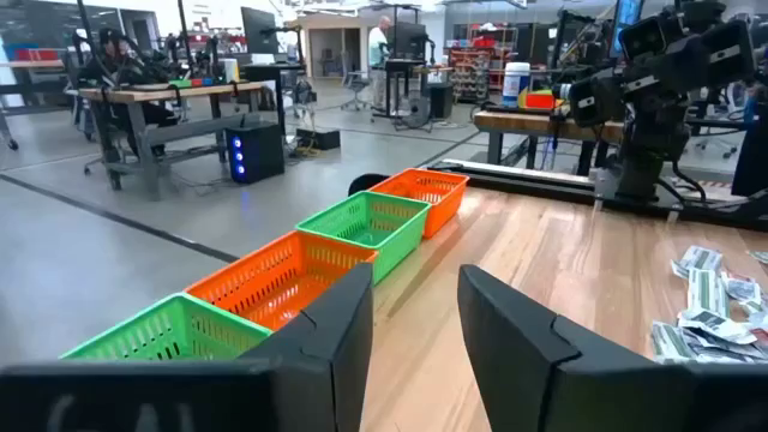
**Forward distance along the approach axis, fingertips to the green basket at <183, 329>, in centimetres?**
17.5

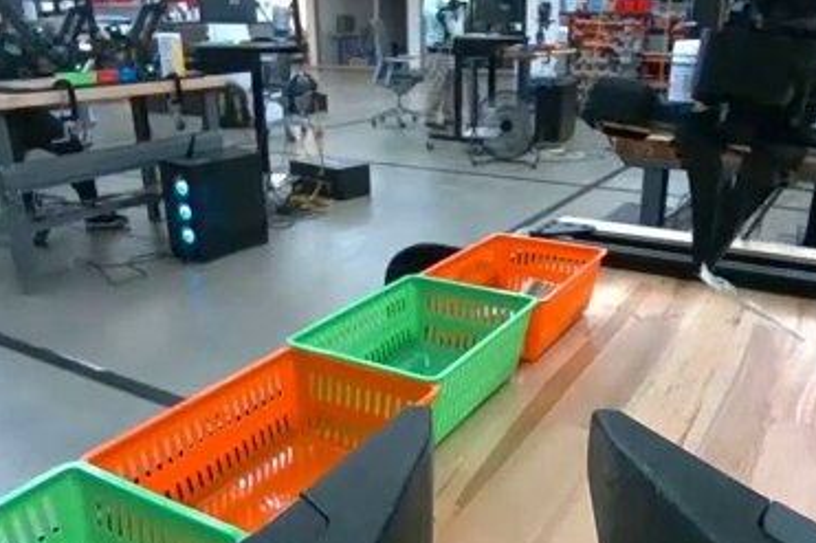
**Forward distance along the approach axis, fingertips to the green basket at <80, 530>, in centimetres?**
17.4

